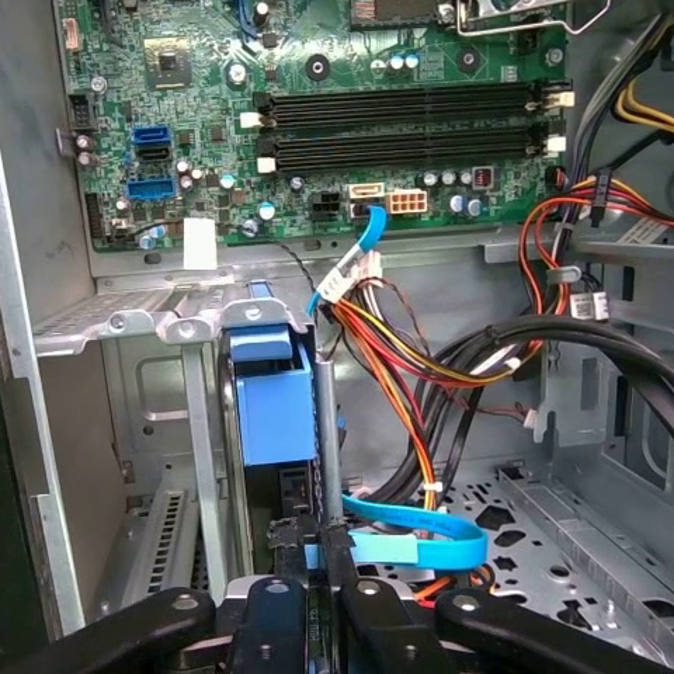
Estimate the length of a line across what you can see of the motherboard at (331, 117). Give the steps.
True size ≈ 24.3 cm
Opposite edges: (70, 126), (564, 110)
Apparent size = sqrt((564 - 70)^2 + (126 - 110)^2) = 494 px
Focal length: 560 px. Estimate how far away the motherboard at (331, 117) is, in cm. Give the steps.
Distance from the camera = focal length * true size / apparent size = 560 * 24.3 / 494 = 27.5 cm
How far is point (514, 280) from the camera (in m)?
0.314
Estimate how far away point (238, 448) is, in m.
0.166
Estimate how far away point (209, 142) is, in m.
0.276
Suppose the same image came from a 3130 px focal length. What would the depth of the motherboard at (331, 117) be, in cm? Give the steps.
Distance from the camera = focal length * true size / apparent size = 3130 * 24.3 / 494 = 154.0 cm
